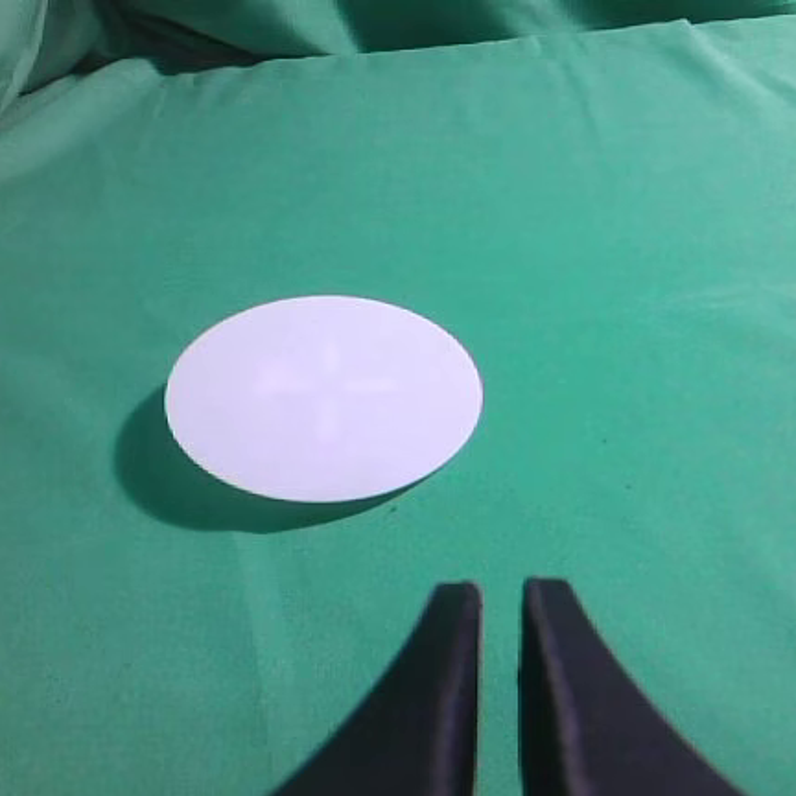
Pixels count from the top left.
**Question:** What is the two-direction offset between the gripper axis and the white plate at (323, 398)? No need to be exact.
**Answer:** It's 67 millimetres left and 48 millimetres down.

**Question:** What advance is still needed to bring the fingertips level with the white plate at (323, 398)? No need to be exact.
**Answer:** The white plate at (323, 398): 224 millimetres.

